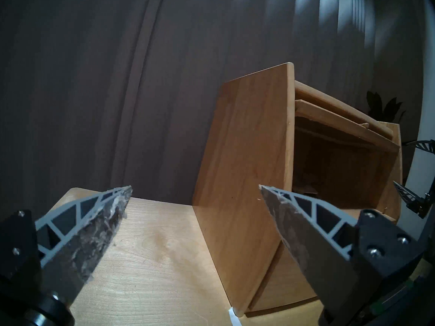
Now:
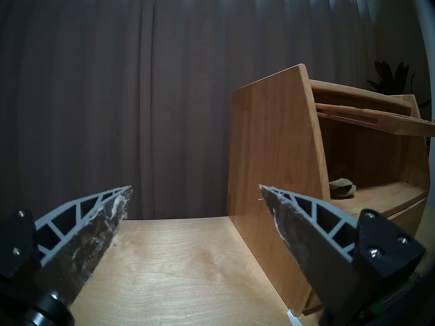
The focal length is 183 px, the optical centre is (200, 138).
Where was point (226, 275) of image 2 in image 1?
[175, 260]
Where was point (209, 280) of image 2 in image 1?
[157, 262]
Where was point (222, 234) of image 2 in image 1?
[181, 220]
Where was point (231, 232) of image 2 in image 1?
[190, 220]
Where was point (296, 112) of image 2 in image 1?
[275, 108]
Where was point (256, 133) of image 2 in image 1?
[235, 126]
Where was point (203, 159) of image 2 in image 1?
[181, 149]
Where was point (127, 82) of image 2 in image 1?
[121, 55]
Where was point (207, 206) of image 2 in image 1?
[175, 195]
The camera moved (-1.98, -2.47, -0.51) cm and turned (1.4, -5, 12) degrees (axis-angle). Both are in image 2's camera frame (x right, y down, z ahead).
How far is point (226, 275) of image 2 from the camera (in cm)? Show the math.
In image 1: (175, 260)
Lens distortion: too large to triangulate
Depth ≈ 33.0 cm
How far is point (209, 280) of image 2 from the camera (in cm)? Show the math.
In image 1: (157, 262)
Lens distortion: too large to triangulate
Depth ≈ 31.9 cm
